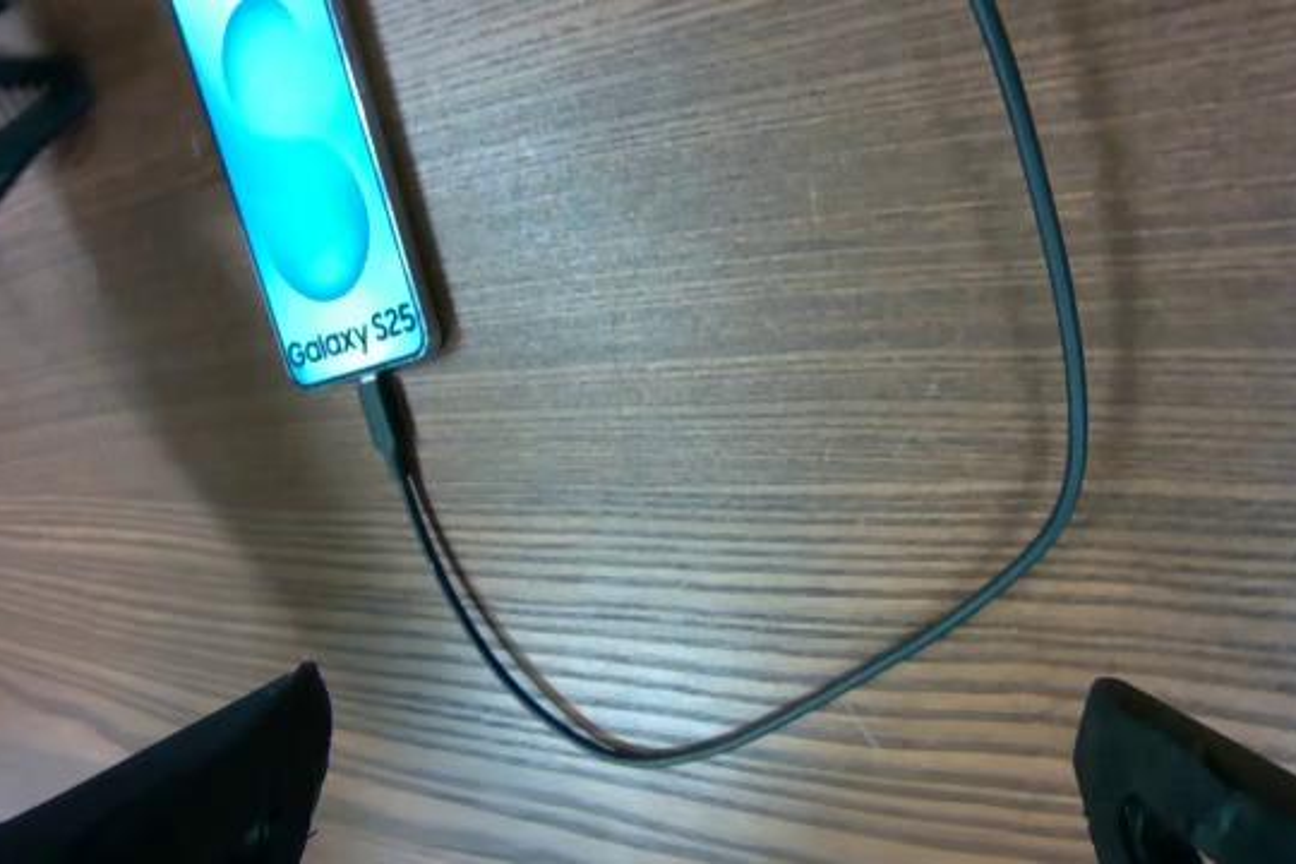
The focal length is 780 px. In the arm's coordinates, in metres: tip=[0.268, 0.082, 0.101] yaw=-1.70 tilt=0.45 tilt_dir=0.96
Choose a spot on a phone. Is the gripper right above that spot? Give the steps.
Phone: at (270, 46)
Spot straight below the gripper: (883, 475)
Gap right in the image ≈ -0.193 m
Gap up in the image ≈ 0.117 m
Image right, in the arm's axes = (cos(yaw), sin(yaw)) = (cos(-1.70), sin(-1.70)) = (-0.129, -0.992)
Image up, in the arm's axes = (-sin(yaw), cos(yaw)) = (0.992, -0.129)
Move = gap right * image right + gap up * image up = -0.193 * (-0.129, -0.992) + 0.117 * (0.992, -0.129) = (0.141, 0.176) m
Goal = tip + move = (0.268, 0.082) + (0.141, 0.176) = (0.409, 0.258) m
Distance to move = sqrt(0.141^2 + 0.176^2) = 0.226 m
Lined up (within 0.02 m)? 0.226 >= 0.02, so no
